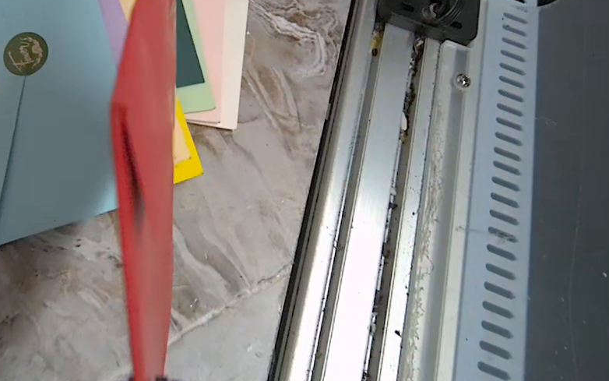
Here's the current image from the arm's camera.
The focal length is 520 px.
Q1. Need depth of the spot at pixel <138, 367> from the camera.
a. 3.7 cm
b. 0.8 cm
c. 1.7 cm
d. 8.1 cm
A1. d

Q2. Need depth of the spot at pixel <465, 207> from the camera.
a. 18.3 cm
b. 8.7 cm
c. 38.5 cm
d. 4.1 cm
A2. c

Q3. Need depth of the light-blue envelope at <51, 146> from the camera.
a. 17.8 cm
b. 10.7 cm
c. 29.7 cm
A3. c

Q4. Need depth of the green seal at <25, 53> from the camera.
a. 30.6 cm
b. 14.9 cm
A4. a

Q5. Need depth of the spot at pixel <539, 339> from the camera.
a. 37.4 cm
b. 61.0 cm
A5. a

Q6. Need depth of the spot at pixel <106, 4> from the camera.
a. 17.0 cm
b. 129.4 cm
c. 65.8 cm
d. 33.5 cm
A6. d

